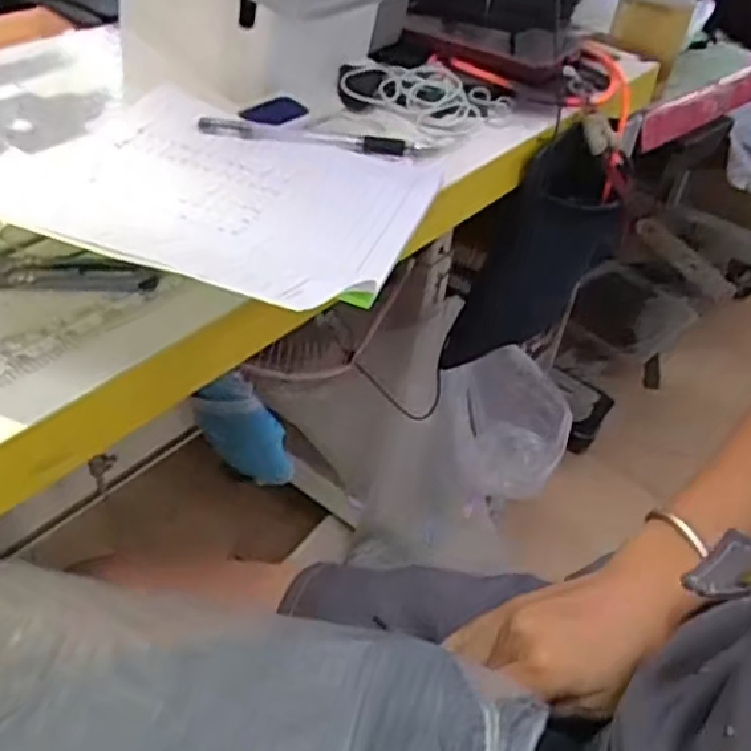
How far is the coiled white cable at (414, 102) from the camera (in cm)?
61.0
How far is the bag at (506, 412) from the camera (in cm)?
89.6
